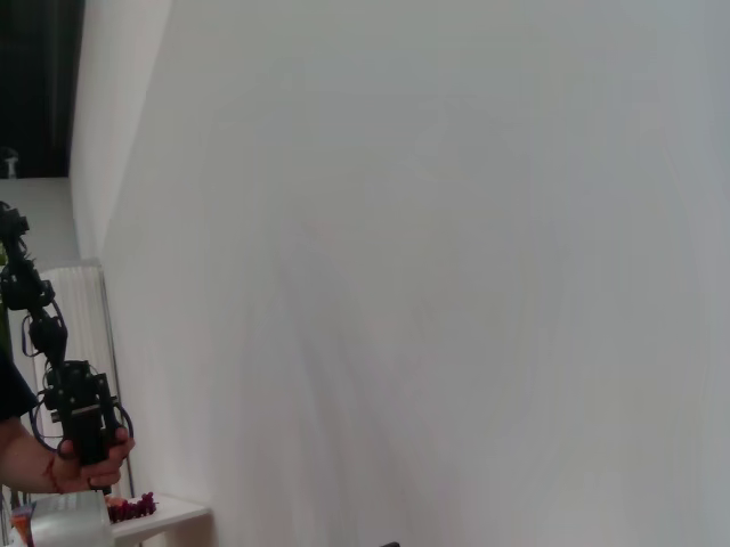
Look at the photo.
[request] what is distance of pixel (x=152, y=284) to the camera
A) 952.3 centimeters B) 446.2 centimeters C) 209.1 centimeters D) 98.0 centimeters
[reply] C
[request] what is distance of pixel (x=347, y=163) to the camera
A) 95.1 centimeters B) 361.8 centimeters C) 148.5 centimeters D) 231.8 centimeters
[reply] A
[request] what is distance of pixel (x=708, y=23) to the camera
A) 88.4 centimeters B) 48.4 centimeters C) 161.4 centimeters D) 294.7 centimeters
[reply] B
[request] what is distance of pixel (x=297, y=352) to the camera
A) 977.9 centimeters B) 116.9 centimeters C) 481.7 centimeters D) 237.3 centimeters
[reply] B
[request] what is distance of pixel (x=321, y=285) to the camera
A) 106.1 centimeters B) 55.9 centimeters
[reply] A
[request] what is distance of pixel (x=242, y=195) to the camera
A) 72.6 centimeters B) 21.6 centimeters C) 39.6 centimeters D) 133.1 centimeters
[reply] D
